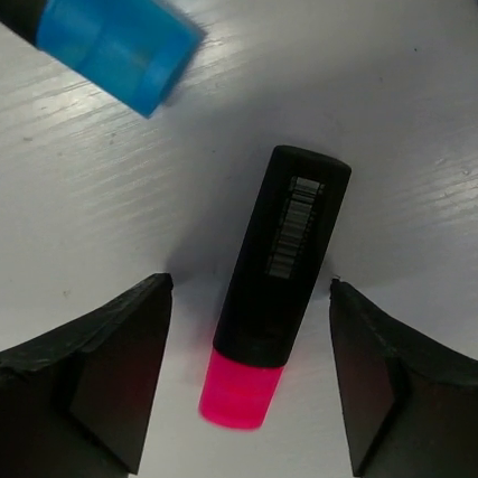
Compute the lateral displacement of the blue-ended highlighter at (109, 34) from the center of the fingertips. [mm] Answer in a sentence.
Measured sideways from the fingers, the position of the blue-ended highlighter at (109, 34) is 32 mm to the left.
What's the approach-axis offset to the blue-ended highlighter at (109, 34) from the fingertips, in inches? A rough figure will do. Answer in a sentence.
To be level with the blue-ended highlighter at (109, 34), the gripper must still advance 1 in.
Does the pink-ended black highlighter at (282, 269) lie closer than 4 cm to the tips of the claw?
yes
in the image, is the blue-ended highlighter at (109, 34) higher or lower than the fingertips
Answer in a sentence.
The blue-ended highlighter at (109, 34) is higher in the image.
